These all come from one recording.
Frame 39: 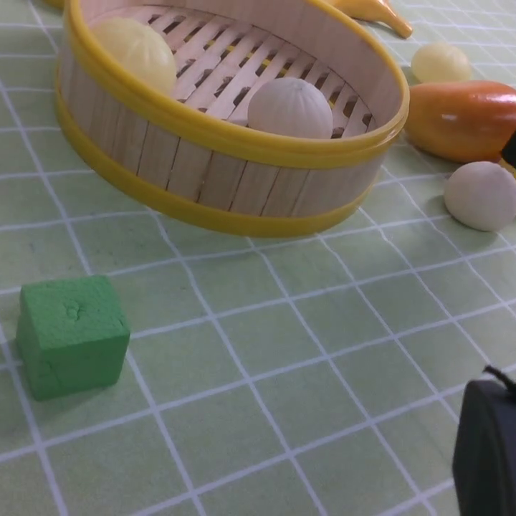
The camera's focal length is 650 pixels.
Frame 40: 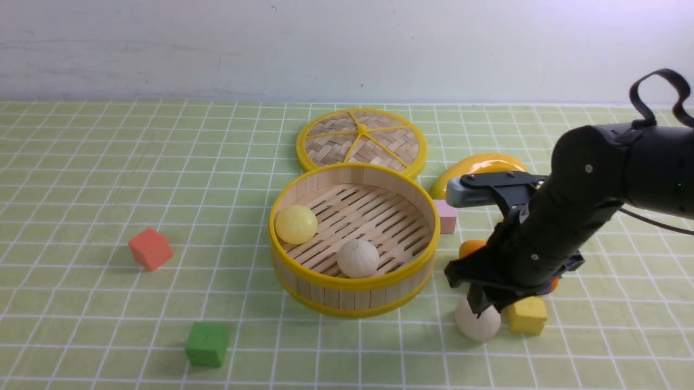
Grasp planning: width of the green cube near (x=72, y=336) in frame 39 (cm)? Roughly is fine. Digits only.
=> 5
